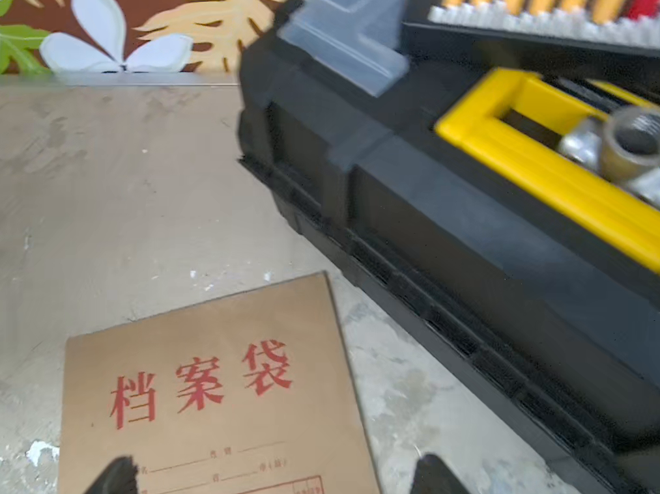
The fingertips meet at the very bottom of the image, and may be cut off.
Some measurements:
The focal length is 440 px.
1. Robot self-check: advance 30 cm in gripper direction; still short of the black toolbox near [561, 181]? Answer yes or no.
No
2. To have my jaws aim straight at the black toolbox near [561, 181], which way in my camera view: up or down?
Up
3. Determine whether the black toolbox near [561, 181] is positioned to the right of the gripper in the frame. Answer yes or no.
Yes
